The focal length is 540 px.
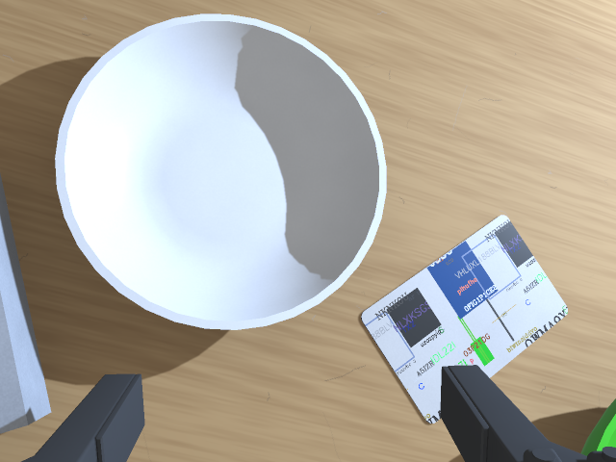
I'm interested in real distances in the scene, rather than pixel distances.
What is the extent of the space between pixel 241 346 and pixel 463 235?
0.11 metres

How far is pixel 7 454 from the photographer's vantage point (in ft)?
0.61

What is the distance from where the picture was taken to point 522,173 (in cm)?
25.9

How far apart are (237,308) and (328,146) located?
0.256 feet

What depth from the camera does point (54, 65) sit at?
0.22 metres

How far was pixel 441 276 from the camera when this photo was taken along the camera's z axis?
9.36 inches

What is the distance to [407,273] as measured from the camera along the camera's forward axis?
0.23 meters

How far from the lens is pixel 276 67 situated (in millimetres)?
224

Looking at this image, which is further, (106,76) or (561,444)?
(561,444)

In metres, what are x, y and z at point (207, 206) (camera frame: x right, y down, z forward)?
(-0.040, -0.010, 0.216)

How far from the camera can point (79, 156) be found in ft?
0.64

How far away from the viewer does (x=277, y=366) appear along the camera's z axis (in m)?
0.21

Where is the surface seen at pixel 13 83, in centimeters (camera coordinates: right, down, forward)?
(-11.5, -5.8, 21.2)

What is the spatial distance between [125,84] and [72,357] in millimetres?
104

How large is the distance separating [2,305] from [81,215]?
3.9cm

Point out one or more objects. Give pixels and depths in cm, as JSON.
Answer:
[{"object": "card", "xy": [465, 313], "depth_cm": 23.7}, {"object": "bowl", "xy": [220, 171], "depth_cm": 22.0}]

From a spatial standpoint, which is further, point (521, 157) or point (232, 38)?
point (521, 157)

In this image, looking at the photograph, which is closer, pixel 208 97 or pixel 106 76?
pixel 106 76
